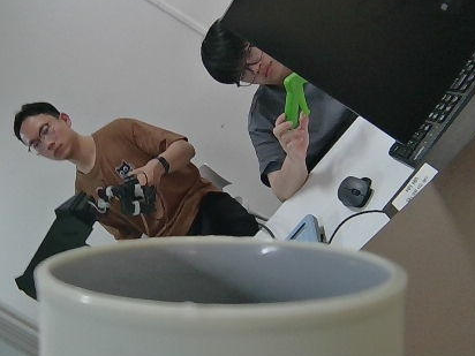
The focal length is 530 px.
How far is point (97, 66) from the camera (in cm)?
275.9
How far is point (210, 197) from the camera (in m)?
2.059
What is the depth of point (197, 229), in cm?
202.7
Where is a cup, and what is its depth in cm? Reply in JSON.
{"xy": [180, 340], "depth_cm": 8.9}
